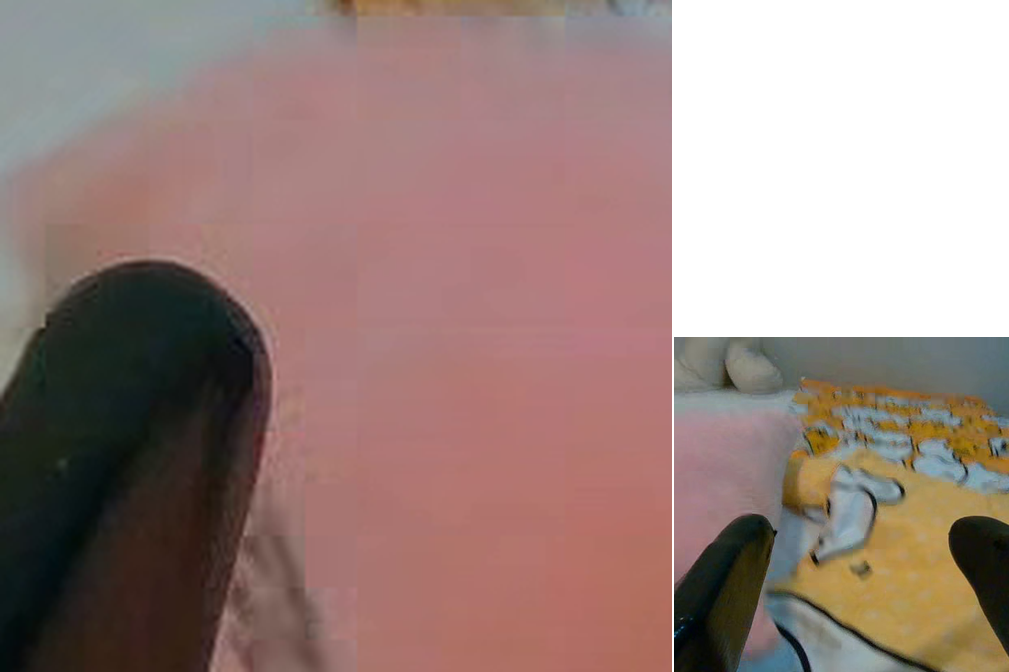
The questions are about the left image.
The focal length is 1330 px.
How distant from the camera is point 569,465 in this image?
20.2cm

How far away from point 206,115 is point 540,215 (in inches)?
5.03

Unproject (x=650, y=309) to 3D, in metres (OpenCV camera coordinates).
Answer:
(0.055, -0.004, 0.226)

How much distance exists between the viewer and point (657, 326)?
0.22m

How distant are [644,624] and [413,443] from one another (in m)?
0.05

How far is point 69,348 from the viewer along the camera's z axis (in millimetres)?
93

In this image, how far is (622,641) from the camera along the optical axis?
0.584 ft

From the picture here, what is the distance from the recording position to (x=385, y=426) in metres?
0.22

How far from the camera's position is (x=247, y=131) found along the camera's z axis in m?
0.34

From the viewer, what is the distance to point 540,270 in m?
0.24

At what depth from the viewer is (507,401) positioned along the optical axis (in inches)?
8.52

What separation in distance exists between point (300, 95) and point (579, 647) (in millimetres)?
197

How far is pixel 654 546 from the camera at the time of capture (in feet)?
0.61

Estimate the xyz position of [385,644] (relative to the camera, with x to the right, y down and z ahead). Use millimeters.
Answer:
(7, 43, 190)

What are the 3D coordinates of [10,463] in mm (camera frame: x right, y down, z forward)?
(-18, 7, 78)

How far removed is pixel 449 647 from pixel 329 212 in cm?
12.1

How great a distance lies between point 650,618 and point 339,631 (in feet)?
0.15
